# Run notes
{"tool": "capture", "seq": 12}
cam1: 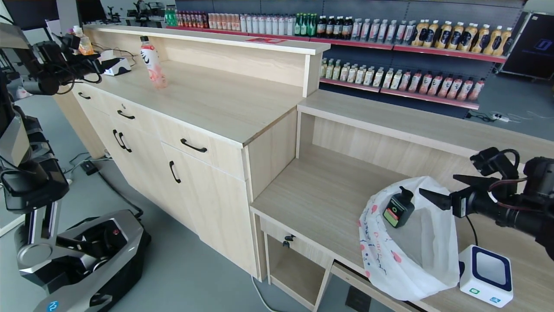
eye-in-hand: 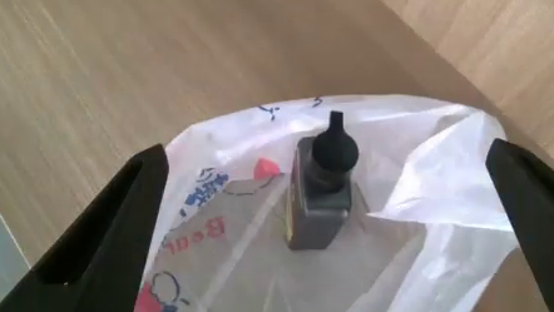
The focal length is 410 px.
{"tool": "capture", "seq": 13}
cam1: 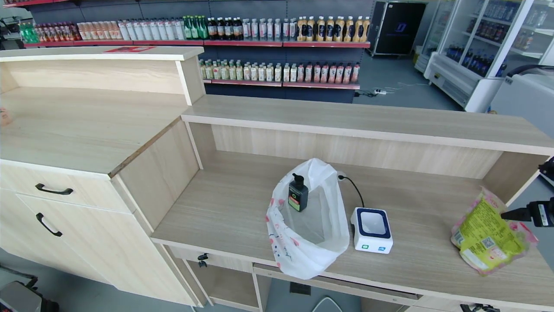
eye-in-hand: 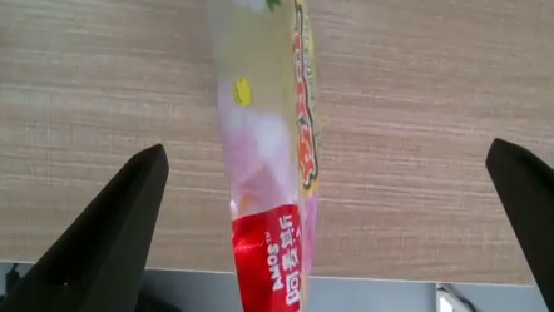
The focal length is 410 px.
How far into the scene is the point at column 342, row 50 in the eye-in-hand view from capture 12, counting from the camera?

43.4 centimeters

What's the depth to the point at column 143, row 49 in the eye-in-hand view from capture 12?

41.6 centimeters

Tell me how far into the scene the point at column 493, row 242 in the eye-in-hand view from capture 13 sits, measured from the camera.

32.5 centimeters

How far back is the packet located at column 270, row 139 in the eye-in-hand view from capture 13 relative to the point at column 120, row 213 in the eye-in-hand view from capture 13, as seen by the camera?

2.0 centimeters

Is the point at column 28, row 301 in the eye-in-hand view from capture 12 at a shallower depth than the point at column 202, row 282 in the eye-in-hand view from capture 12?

yes

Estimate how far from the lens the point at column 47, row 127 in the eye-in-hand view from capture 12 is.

37.2 centimeters

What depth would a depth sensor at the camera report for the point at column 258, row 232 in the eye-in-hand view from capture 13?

11.3 centimeters

